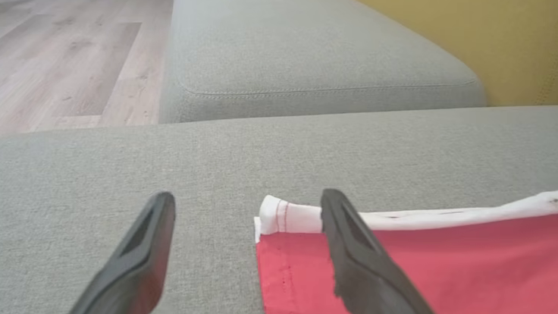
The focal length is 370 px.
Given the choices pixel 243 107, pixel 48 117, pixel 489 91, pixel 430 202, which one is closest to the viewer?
pixel 430 202

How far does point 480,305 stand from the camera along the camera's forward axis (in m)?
0.200

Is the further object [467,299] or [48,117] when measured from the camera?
[48,117]

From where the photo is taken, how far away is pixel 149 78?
4.816 feet

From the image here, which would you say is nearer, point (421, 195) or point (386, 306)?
point (386, 306)

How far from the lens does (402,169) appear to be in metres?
0.325

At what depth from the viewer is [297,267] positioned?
0.724ft

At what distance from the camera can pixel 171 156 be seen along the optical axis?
0.336 meters

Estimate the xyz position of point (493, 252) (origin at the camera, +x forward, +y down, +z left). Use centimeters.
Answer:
(22.5, 5.7, -12.6)

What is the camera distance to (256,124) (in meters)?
0.407

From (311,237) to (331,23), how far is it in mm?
657

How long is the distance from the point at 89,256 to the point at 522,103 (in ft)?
2.319

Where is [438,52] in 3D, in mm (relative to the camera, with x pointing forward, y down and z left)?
(735, -198, -302)

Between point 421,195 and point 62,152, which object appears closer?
point 421,195

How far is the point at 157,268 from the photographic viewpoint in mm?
80

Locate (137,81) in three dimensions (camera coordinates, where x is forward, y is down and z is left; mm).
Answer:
(1435, -301, 561)

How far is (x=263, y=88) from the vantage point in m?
0.577

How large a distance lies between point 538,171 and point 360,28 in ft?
1.776

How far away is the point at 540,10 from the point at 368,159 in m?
0.487

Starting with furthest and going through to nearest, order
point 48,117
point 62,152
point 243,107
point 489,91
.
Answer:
point 48,117
point 489,91
point 243,107
point 62,152

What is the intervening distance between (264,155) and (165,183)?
0.307ft

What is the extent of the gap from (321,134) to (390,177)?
95mm

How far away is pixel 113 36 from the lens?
6.327ft
